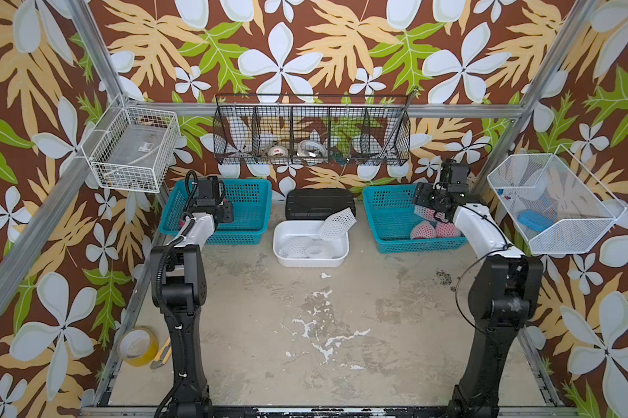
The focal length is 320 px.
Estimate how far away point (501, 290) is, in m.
0.560
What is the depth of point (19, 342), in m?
0.604
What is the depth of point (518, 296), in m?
0.574
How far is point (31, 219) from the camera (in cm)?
62.4
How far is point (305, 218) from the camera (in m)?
1.121
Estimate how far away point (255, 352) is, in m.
0.873
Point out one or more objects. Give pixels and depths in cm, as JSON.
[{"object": "removed white foam net", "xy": [298, 248], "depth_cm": 101.0}, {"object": "white wire basket", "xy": [557, 205], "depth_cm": 83.6}, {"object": "tape roll in wire basket", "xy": [277, 150], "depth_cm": 98.1}, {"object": "white rectangular tub", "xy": [302, 247], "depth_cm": 101.4}, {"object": "white item in wire basket", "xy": [308, 147], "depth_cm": 101.0}, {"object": "blue object in basket", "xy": [529, 219], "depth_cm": 80.7}]
